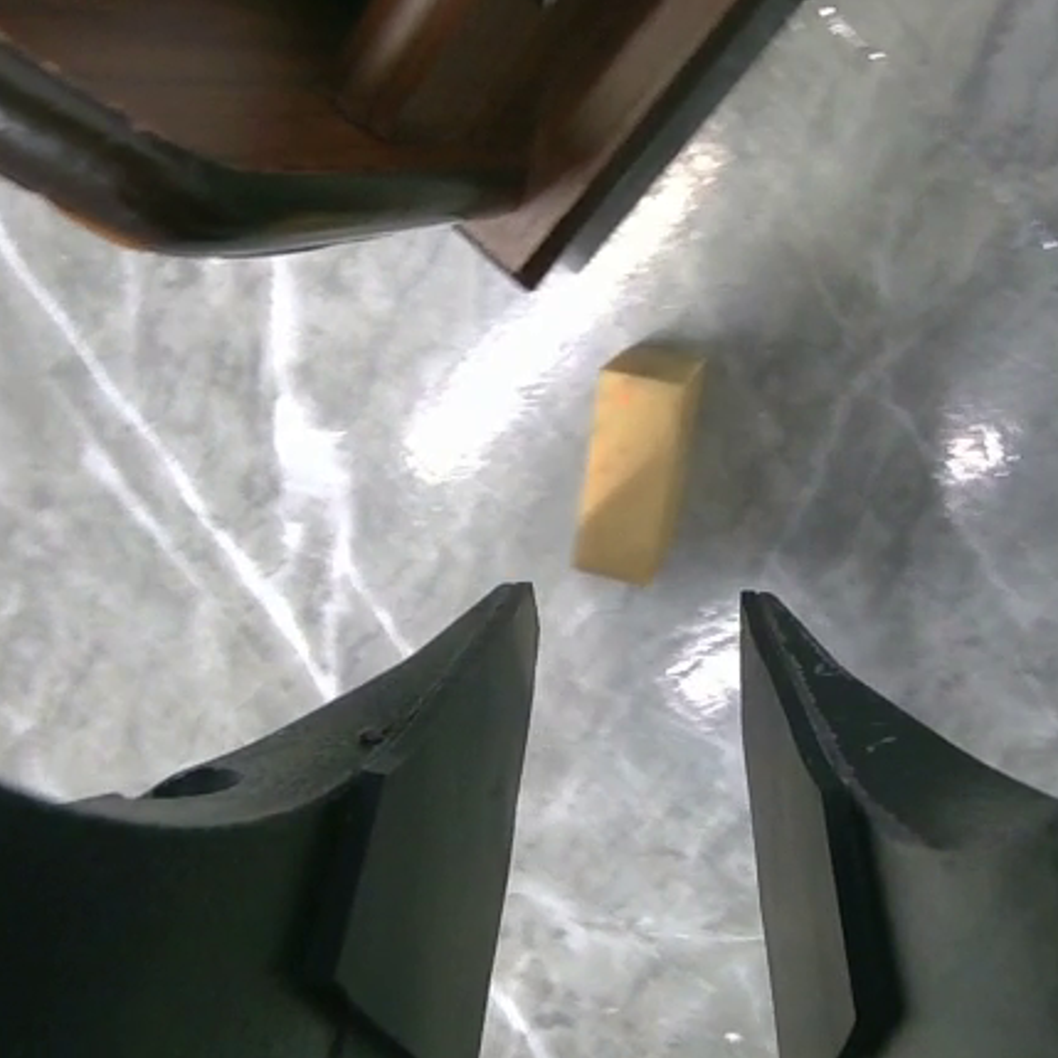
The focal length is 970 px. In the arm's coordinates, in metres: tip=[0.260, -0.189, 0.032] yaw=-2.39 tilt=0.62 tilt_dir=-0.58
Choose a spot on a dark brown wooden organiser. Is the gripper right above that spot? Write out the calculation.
Dark brown wooden organiser: at (186, 45)
Going straight down, the gripper lands at: (663, 561)
Gap right in the image ≈ -0.027 m
Gap up in the image ≈ 0.072 m
Image right, in the arm's axes = (cos(yaw), sin(yaw)) = (cos(-2.39), sin(-2.39)) = (-0.731, -0.683)
Image up, in the arm's axes = (-sin(yaw), cos(yaw)) = (0.683, -0.731)
Move = gap right × image right + gap up × image up = -0.027 × (-0.731, -0.683) + 0.072 × (0.683, -0.731) = (0.069, -0.034) m
Target = tip + move = (0.260, -0.189) + (0.069, -0.034) = (0.329, -0.223) m
Distance to move = √(0.069² + (-0.034)²) = 0.077 m
Lined up (within 0.02 m)? 0.077 ≥ 0.02, so no
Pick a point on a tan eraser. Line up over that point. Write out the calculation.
Tan eraser: at (637, 459)
Going straight down, the gripper lands at: (663, 561)
Gap right in the image ≈ 0.001 m
Gap up in the image ≈ 0.026 m
Image right, in the arm's axes = (cos(yaw), sin(yaw)) = (cos(-2.39), sin(-2.39)) = (-0.731, -0.683)
Image up, in the arm's axes = (-sin(yaw), cos(yaw)) = (0.683, -0.731)
Move = gap right × image right + gap up × image up = 0.001 × (-0.731, -0.683) + 0.026 × (0.683, -0.731) = (0.017, -0.020) m
Target = tip + move = (0.260, -0.189) + (0.017, -0.020) = (0.277, -0.209) m
Distance to move = √(0.017² + (-0.020)²) = 0.026 m
Lined up before moving (within 0.02 m)? 0.026 ≥ 0.02, so no
